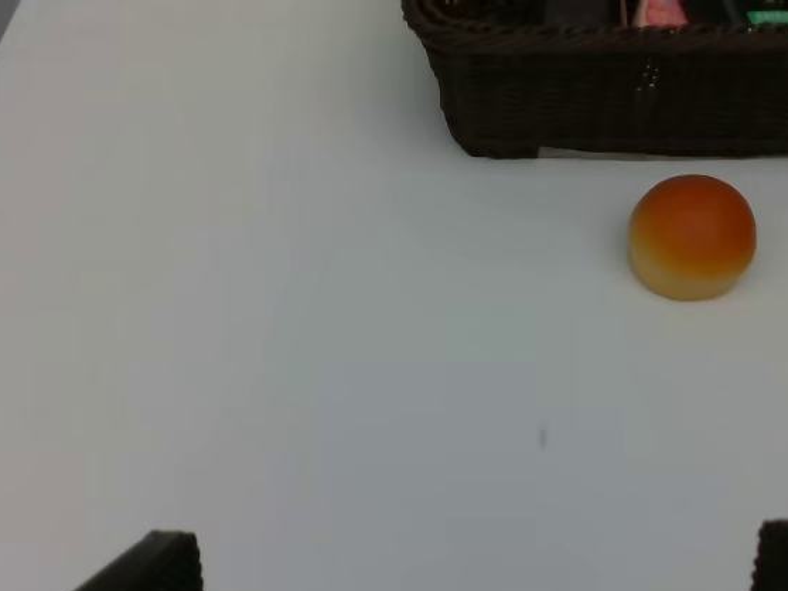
<question>For alignment with the dark basket at (528, 85), how much vertical motion in the tool frame does the gripper need? Reply in plain English.</question>
<answer>Moving 22 mm up aligns it.</answer>
<question>290 mm forward along the gripper axis — would that still leave it short of the dark basket at (528, 85)? Write 1 for yes and 0 for no.</question>
<answer>1</answer>
<question>gripper to the dark basket at (528, 85): go left or go right? Reply in plain English.</question>
<answer>Pretty sure it's right.</answer>
